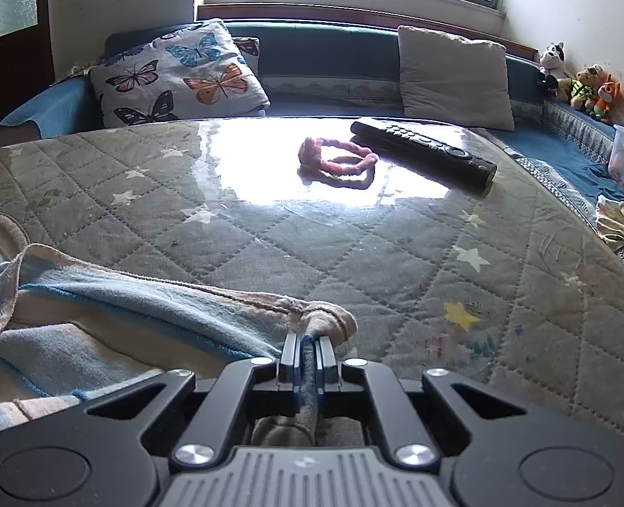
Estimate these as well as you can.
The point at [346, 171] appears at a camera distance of 12.5 inches.
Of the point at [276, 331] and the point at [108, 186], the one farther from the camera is the point at [108, 186].
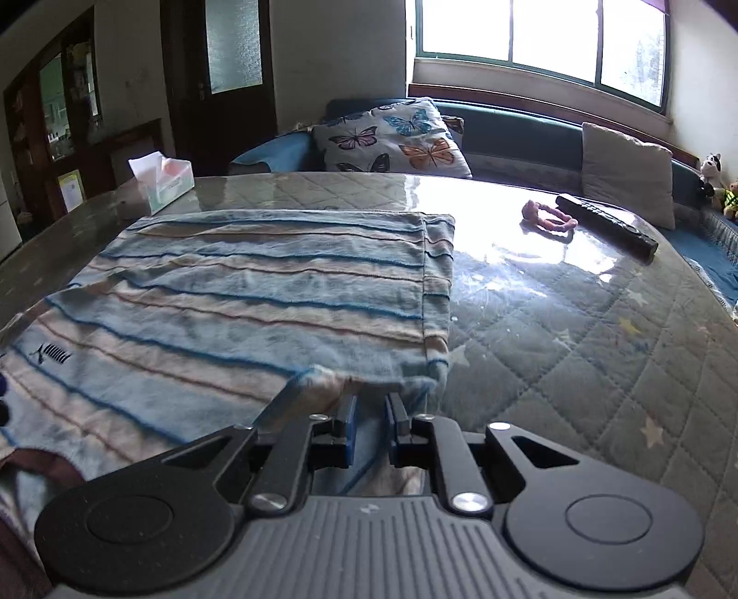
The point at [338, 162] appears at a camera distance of 54.2 inches.
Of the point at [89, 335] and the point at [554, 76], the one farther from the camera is the point at [554, 76].
